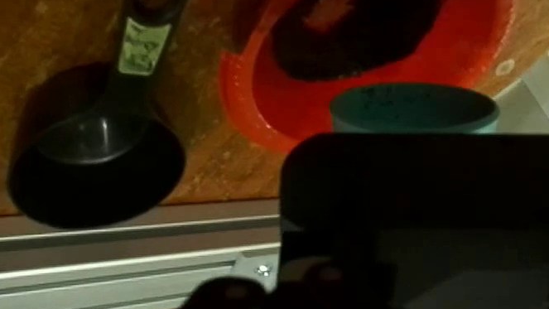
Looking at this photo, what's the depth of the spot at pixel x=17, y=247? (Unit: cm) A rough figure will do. 37
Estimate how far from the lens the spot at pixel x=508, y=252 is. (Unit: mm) 137
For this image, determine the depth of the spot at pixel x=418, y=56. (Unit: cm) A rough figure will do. 33
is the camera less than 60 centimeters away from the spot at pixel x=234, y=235 yes
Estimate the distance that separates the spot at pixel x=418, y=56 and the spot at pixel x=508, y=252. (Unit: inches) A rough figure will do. 8
